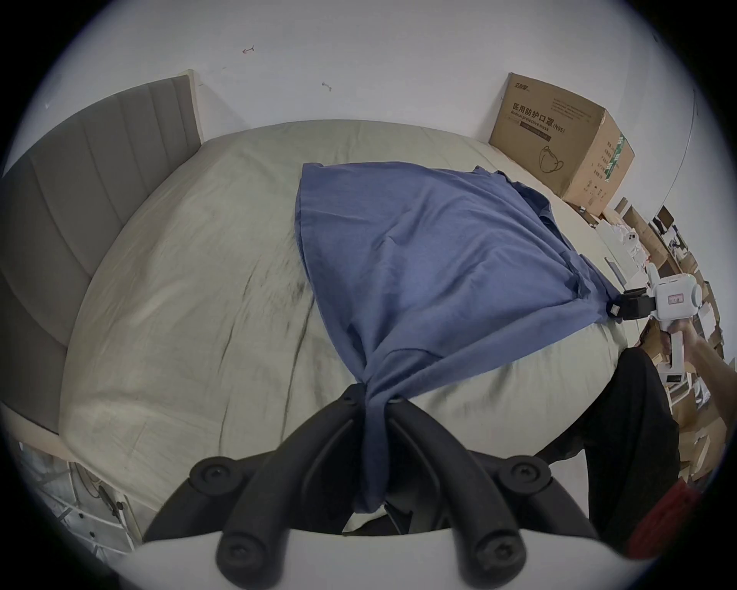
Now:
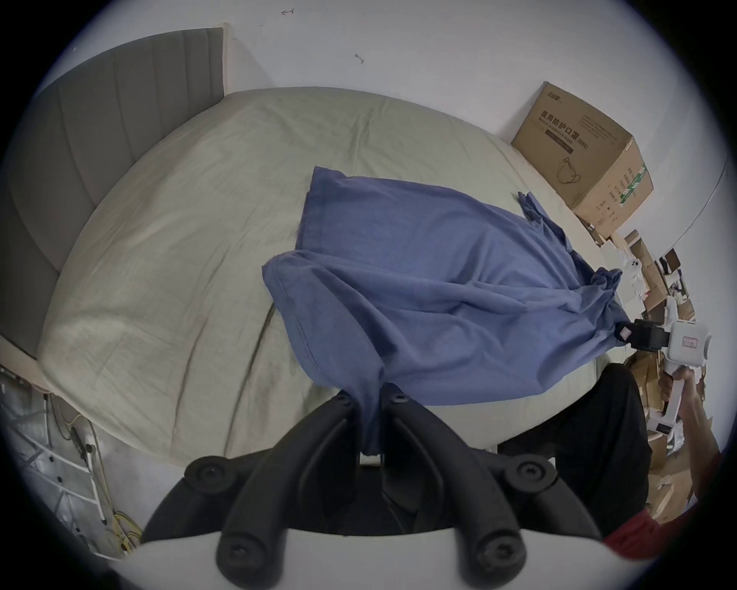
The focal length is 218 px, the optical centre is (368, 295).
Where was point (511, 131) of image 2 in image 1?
[486, 130]
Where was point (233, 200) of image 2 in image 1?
[229, 266]
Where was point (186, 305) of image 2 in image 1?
[205, 386]
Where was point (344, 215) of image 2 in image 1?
[343, 268]
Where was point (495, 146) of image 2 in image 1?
[475, 151]
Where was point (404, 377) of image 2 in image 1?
hidden
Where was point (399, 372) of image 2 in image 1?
hidden
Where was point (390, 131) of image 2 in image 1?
[372, 160]
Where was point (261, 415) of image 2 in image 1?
hidden
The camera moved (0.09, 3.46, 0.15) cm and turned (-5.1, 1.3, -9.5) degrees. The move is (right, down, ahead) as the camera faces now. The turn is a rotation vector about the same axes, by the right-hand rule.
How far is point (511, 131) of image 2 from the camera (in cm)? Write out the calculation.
Same point in image 1: (486, 130)
Lens distortion: too large to triangulate
Estimated depth ≈ 82.7 cm
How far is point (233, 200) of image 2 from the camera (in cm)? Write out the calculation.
Same point in image 1: (229, 266)
Lens distortion: too large to triangulate
Estimated depth ≈ 22.4 cm
